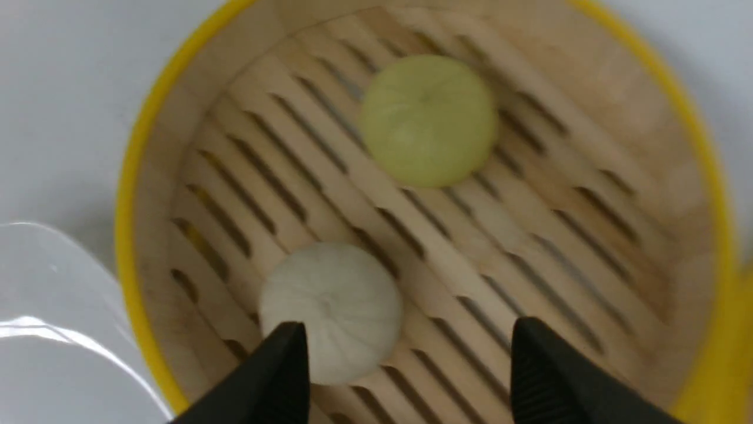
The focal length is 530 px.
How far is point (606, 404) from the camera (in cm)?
8.1
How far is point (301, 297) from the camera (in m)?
0.190
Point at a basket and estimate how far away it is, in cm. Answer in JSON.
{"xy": [576, 239], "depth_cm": 22.3}
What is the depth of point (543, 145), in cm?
23.5
